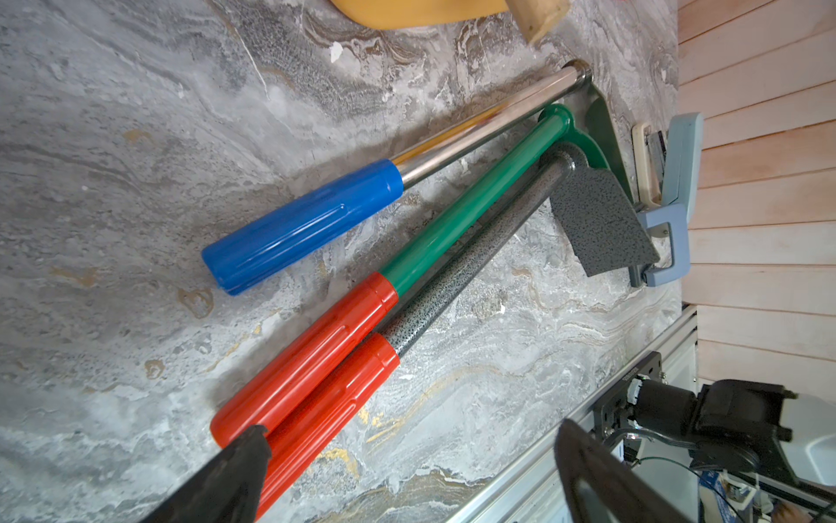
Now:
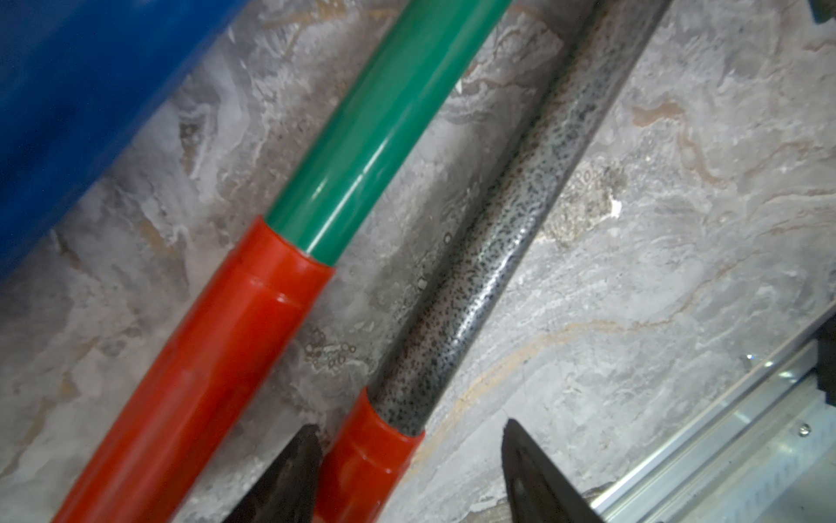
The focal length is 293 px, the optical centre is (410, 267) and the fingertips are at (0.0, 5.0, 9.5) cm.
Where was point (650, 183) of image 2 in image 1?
[517, 301]
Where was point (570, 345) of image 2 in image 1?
[478, 376]
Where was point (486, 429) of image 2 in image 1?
[432, 417]
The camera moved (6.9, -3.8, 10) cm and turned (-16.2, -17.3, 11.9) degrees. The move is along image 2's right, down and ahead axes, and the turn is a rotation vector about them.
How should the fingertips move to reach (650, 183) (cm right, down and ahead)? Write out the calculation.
Match in image 1: (517, 301)
Lens distortion: small
Corrected for the turn = (517, 301) rotated by (16.2, 17.3, -11.9) degrees = (634, 178)
Disparity in x = 634 - 650 = -16 px
Pixels from centre = 634 - 410 = 224 px
Depth = (focal length * move right - pixels from centre * move ahead) / disparity = (293 * 6.9 - 224 * 10) / (-16) = (2021.7 - 2240) / (-16) = -218.3 / (-16) = 13.6 cm
Right of the camera ~ 11.2 cm
Down from the camera ~ -3.6 cm
Offset = (right, down, depth) - fingertips = (11.2, -3.6, 13.6) - (0.0, 5.0, 9.5) = (11.2, -8.6, 4.1) cm
Between the fingers? no
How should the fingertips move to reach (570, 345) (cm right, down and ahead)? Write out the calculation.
Match in image 1: (478, 376)
Lens distortion: small, but non-square pixels can throw off triangulation
Depth by eye ~ 13.6 cm
Right of the camera ~ 7.5 cm
Down from the camera ~ 3.4 cm
Offset = (right, down, depth) - fingertips = (7.5, 3.4, 13.6) - (0.0, 5.0, 9.5) = (7.5, -1.6, 4.1) cm
Between the fingers? no
